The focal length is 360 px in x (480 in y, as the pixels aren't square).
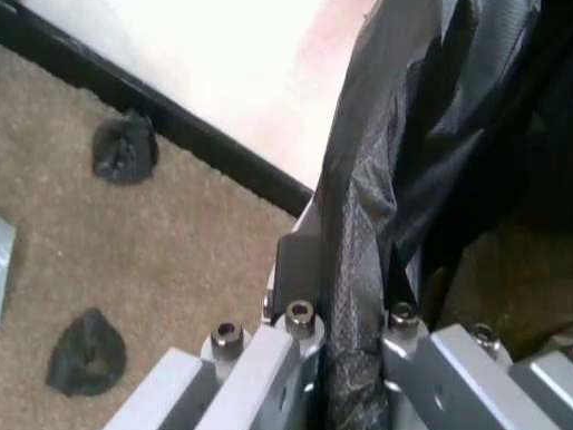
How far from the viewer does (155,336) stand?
1.276ft

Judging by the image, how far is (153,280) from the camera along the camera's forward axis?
15.93 inches

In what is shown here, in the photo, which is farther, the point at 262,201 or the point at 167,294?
the point at 262,201

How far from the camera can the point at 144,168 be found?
430 mm

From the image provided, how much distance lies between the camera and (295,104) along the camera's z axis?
1.381 feet

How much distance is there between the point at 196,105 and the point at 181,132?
0.03 metres

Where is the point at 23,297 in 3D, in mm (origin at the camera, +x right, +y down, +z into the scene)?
(-242, 58, 338)

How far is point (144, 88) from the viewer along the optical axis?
0.42 meters

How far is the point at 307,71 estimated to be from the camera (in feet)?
1.28

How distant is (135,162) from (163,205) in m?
0.05

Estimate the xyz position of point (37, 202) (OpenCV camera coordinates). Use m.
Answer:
(-0.247, -0.009, 0.366)

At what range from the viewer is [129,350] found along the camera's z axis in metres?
0.37

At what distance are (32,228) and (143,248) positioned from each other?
0.335 feet

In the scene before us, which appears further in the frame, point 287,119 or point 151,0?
point 287,119

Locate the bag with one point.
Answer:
(358, 325)

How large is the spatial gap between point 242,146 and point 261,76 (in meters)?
0.09

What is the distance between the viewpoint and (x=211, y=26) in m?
0.37

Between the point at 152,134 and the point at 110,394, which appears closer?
the point at 110,394
